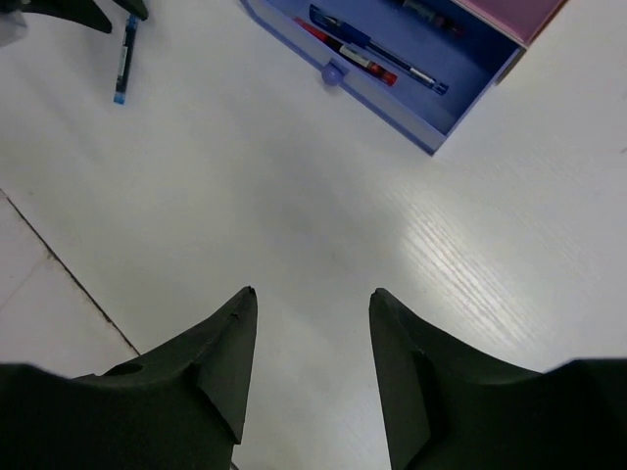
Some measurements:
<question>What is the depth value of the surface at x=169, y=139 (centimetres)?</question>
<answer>39.9</answer>
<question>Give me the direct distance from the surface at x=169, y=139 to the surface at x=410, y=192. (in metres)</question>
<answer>0.251</answer>
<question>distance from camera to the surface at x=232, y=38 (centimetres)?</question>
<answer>38.2</answer>
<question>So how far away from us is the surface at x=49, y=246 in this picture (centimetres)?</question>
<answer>43.2</answer>
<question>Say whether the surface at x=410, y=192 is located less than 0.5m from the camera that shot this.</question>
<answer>Yes.</answer>
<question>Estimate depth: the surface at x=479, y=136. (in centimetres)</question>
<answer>34.6</answer>
